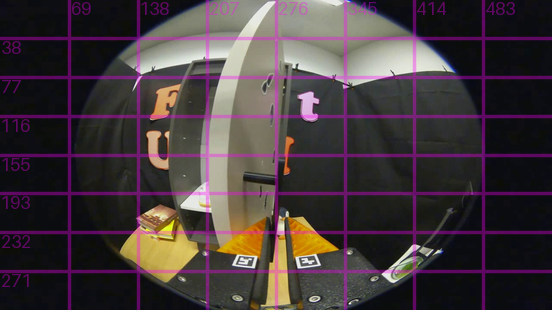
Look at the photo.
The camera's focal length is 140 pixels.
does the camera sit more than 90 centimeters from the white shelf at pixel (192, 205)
Nope
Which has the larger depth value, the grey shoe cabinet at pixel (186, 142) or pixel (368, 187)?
Pixel (368, 187) is the farther one.
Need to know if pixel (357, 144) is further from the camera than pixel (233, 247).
Yep
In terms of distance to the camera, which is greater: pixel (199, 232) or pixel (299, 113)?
Pixel (299, 113) sits farther back.
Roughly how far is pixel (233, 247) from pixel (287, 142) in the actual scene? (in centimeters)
~95.8 centimeters
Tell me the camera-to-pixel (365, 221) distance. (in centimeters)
That's 88.2 centimeters.
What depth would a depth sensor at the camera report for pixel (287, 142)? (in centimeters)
Somewhere near 100.7 centimeters.
